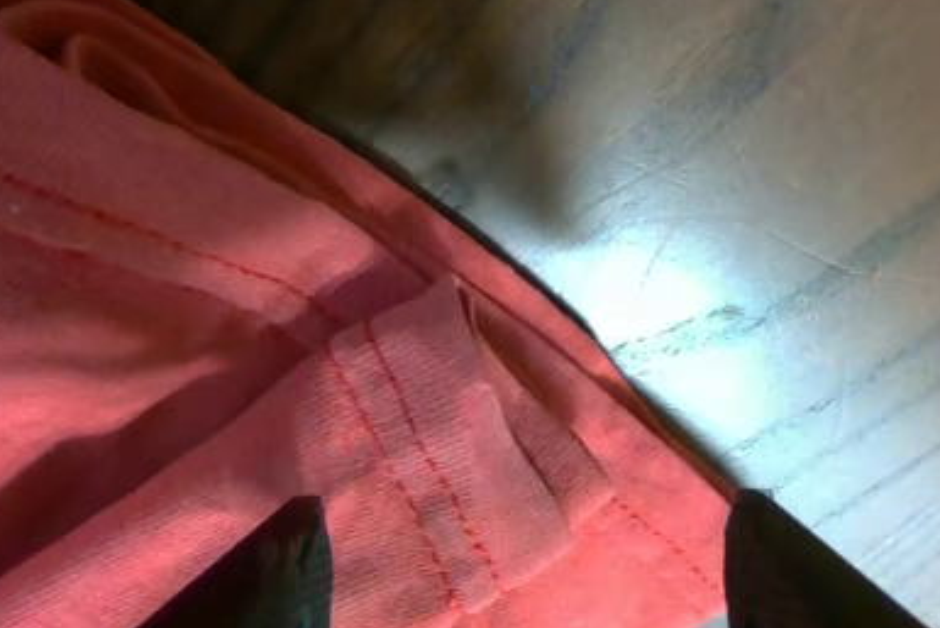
The cloth seen at x=125, y=323: nearer than 40 mm to the end effector's fingertips? No.
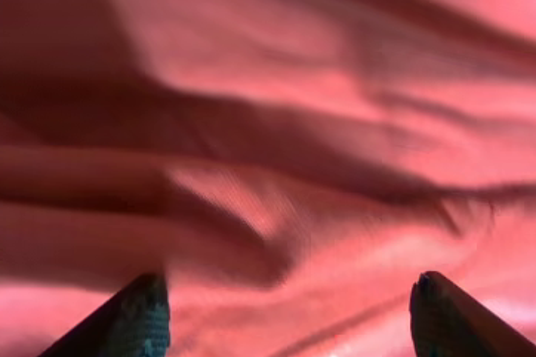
The cloth seen at x=289, y=117: nearer than 20 mm to the end effector's fingertips? No.
